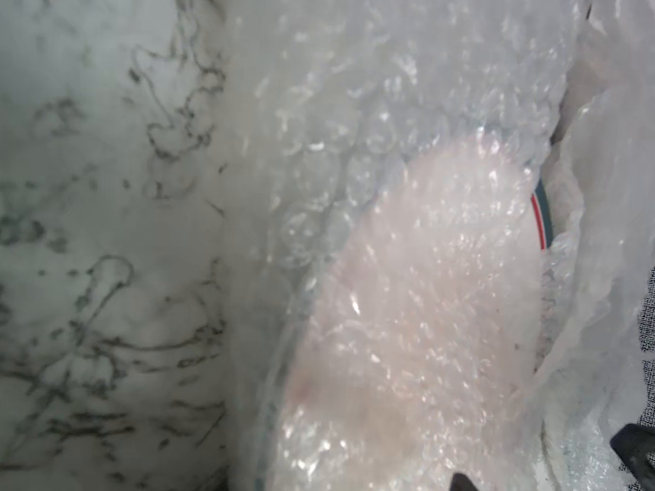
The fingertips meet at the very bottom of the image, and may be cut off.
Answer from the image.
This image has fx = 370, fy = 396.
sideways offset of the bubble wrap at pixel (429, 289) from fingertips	right by 0.03 m
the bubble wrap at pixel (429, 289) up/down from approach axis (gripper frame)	up by 0.03 m
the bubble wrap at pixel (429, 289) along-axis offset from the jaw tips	0.04 m
